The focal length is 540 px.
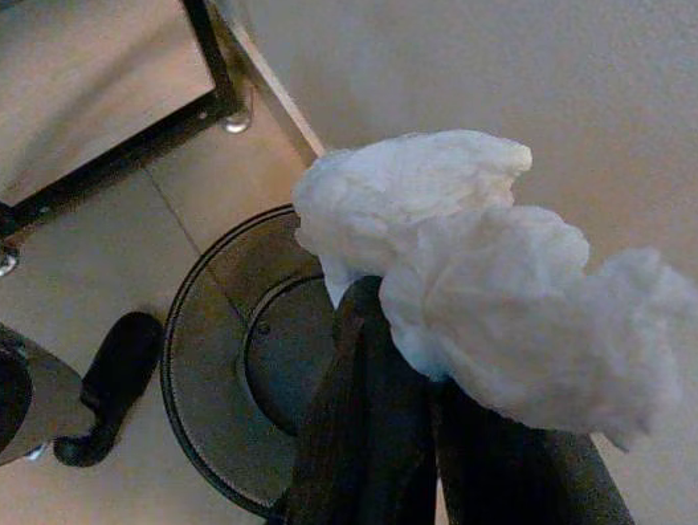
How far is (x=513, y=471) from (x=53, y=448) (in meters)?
0.690

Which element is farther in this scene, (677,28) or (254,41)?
(254,41)

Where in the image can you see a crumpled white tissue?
[480,289]

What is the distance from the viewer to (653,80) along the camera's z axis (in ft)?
0.591

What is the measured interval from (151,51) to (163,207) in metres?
0.193

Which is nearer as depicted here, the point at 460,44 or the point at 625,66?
the point at 625,66

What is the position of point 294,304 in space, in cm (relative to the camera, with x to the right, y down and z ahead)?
(-6.2, 4.8, 62.2)

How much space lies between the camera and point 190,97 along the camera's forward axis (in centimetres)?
67.1

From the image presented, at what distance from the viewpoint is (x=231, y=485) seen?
1.414ft

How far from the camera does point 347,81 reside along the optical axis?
446 mm

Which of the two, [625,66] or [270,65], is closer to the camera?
[625,66]

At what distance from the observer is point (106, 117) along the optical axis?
0.661 metres

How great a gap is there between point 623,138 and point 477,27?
0.092m

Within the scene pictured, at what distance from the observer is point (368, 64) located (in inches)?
15.35

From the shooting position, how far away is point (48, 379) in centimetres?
40.3

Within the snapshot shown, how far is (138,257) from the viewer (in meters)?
0.663

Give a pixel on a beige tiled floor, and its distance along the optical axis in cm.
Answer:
(216,183), 68.2 cm

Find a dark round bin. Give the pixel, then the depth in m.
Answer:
[236,355], 0.622 m

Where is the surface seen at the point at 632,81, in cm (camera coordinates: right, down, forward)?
(10.2, -6.5, 18.9)

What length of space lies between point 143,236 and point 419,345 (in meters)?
0.658
